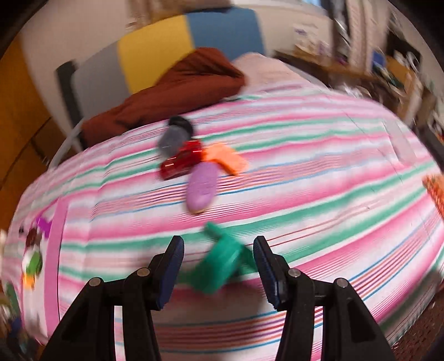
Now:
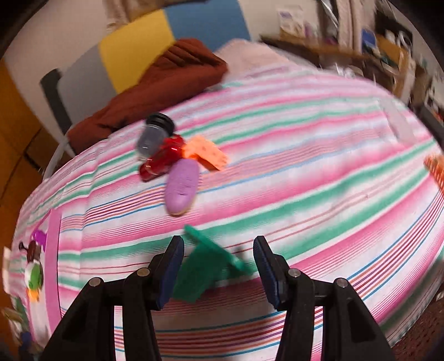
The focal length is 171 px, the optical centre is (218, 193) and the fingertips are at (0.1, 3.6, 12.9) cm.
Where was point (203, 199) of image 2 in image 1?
[222, 201]
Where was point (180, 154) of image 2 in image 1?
[201, 157]
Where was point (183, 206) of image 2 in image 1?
[203, 205]
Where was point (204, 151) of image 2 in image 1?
[224, 156]
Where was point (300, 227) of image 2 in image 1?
[308, 232]
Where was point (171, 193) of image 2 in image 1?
[192, 192]
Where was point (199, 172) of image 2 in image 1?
[219, 175]
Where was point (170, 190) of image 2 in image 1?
[192, 189]
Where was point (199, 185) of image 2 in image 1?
[219, 187]
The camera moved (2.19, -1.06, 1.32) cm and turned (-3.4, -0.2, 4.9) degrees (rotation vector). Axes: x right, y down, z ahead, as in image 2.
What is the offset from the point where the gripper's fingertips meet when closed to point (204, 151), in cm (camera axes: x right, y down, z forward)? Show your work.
In image 1: (224, 156)
Lens distortion: small
Without the rotation = (224, 156) rotated by (3.4, 0.2, -4.9) degrees = (221, 145)
Disparity in x = 221 − 204 = 17 px
Pixels from centre = 221 − 218 = 3 px
Depth = (focal length × move right − pixels from centre × move ahead) / disparity = (171 × 2.19 − 3 × 1.32) / 17 = (374.49 − 3.96) / 17 = 370.53 / 17 = 21.8 cm
Right of the camera = (x − centre x) × depth / focal length = (204 − 218) × 21.8 / 171 = -1.8 cm
Down from the camera = (y − centre y) × depth / focal length = (151 − 193) × 21.8 / 171 = -5.4 cm
From the fingertips = (right, down, depth) − fingertips = (-1.8, -5.4, 21.8) − (0.1, 3.6, 12.9) = (-1.9, -9.0, 8.9) cm
Between the fingers? no
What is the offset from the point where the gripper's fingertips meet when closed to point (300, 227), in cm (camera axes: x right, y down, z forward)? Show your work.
In image 1: (308, 232)
Lens distortion: noticeable, but triangulation still works here
Without the rotation = (308, 232) rotated by (3.4, 0.2, -4.9) degrees = (310, 214)
Disparity in y = 214 − 227 = -13 px
Pixels from centre = 214 − 193 = 21 px
Depth = (focal length × move down − pixels from centre × move ahead) / disparity = (171 × (-1.06) − 21 × 1.32) / (-13) = (-181.26 − 27.72) / (-13) = -208.98 / (-13) = 16.1 cm
Right of the camera ≈ 8.6 cm
Down from the camera ≈ 3.5 cm
From the fingertips = (right, down, depth) − fingertips = (8.6, 3.5, 16.1) − (0.1, 3.6, 12.9) = (8.5, -0.1, 3.2) cm
Between the fingers? no
